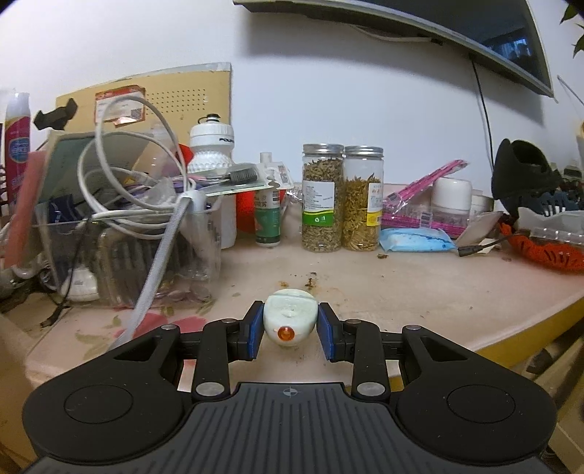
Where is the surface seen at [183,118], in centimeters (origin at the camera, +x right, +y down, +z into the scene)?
(-19.1, -21.1, 42.5)

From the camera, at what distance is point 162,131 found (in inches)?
13.13

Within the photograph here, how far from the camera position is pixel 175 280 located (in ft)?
0.732

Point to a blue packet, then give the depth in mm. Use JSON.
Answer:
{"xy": [416, 239], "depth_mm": 364}

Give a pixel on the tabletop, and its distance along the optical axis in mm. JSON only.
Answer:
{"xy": [401, 292], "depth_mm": 247}

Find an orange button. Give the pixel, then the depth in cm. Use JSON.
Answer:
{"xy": [286, 333], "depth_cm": 12.7}

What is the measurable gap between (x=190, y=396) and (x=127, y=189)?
285 mm

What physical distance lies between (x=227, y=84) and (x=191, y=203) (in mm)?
355

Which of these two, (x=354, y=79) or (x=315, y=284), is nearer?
(x=315, y=284)

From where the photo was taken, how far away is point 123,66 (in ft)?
1.279

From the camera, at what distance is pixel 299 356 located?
0.161 m

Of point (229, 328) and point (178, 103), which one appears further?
point (178, 103)

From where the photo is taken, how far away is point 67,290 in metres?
0.173

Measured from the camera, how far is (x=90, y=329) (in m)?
0.169

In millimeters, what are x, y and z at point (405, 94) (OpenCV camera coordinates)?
(244, -310, 495)

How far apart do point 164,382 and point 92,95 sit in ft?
1.786

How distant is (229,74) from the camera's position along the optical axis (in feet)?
1.417

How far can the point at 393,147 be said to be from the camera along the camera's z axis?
0.522 m

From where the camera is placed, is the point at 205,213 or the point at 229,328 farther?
the point at 205,213

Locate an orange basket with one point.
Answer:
[544, 252]

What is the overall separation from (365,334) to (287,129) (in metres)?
0.458
